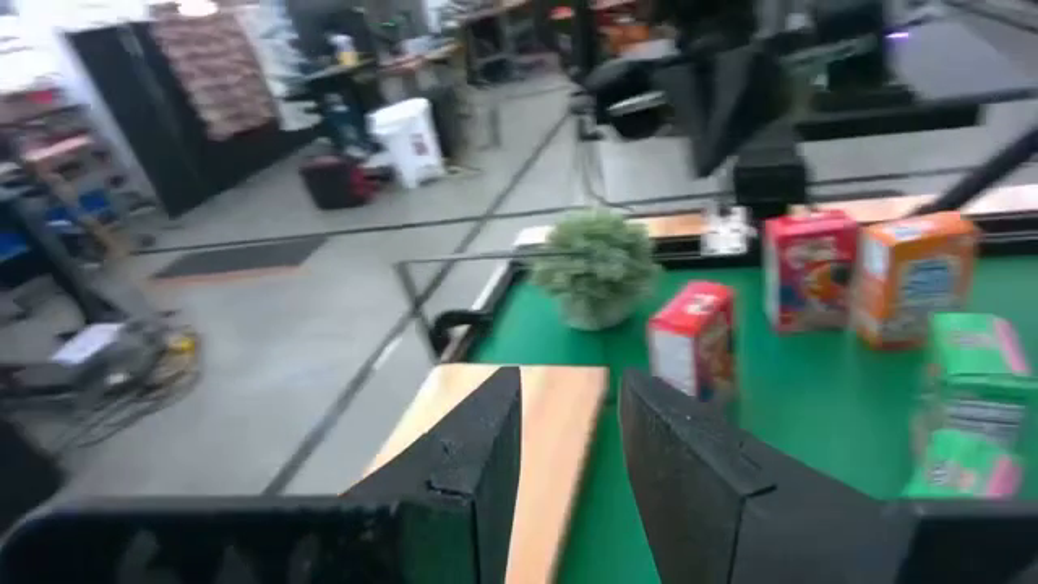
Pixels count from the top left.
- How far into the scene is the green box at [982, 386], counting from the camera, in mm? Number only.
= 316
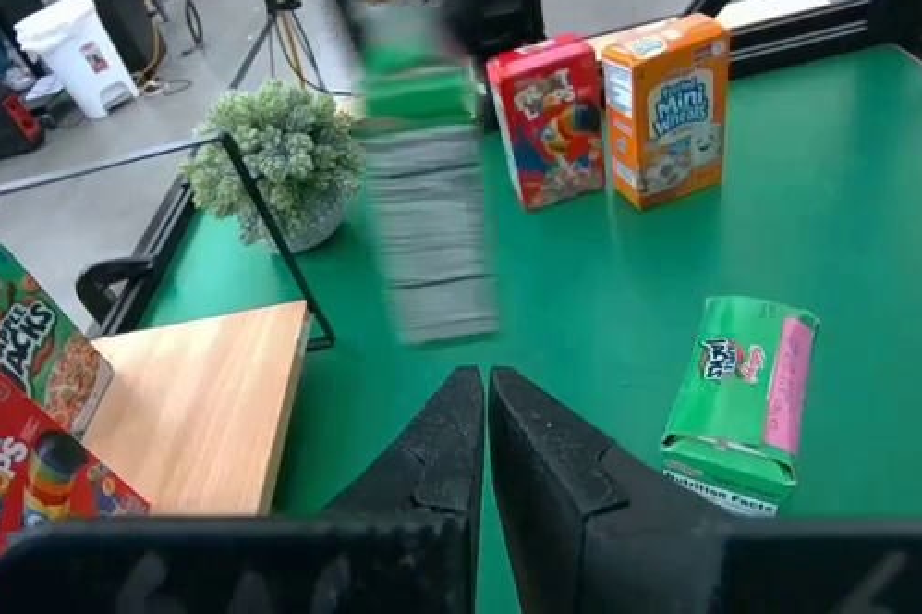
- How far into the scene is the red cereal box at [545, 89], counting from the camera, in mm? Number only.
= 437
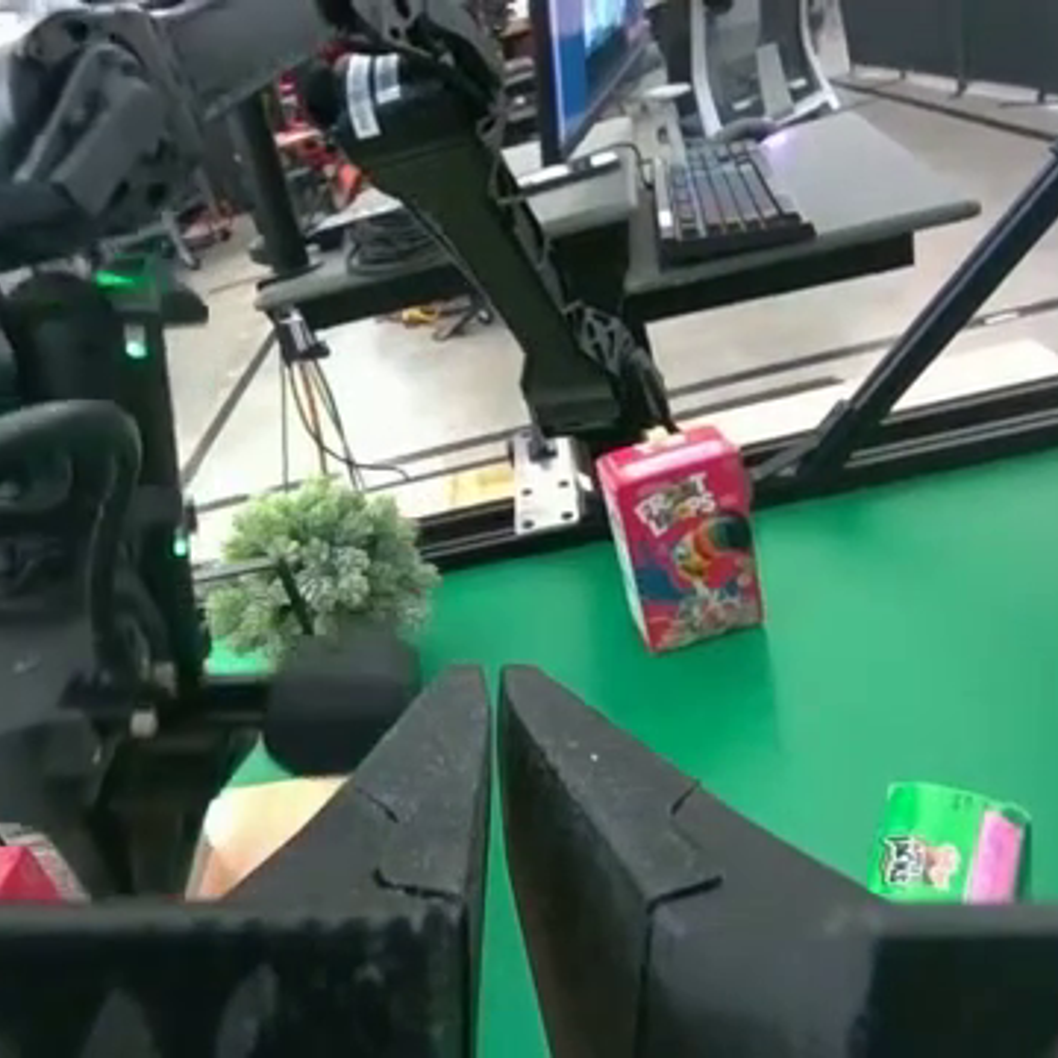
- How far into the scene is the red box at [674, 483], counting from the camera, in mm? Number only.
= 533
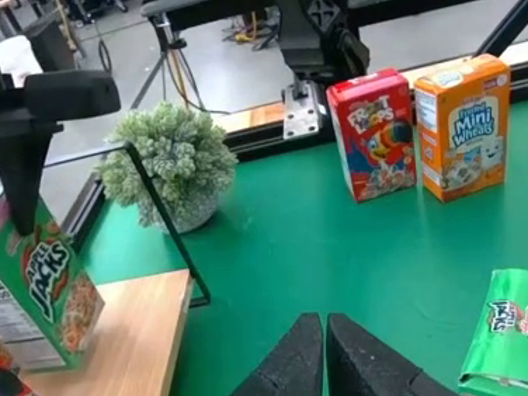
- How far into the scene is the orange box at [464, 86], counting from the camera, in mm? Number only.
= 395
